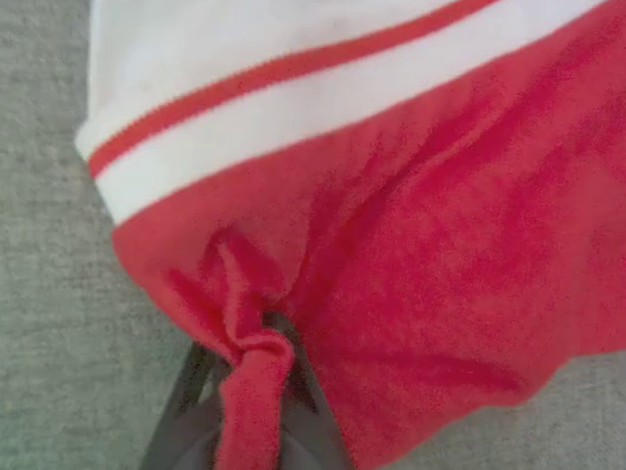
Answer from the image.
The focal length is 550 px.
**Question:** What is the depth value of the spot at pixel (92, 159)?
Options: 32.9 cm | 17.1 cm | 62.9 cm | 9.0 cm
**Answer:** 9.0 cm

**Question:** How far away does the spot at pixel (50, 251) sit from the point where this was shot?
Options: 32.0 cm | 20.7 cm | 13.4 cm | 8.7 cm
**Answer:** 8.7 cm

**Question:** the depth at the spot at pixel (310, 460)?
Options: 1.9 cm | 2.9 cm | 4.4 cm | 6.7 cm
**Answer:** 6.7 cm

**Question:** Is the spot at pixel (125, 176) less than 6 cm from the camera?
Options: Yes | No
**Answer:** No

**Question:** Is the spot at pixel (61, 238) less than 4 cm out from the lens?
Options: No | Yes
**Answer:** No

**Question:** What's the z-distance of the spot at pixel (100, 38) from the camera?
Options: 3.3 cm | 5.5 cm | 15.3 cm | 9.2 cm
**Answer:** 9.2 cm

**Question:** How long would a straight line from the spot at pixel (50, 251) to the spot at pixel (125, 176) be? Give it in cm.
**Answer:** 1.7 cm

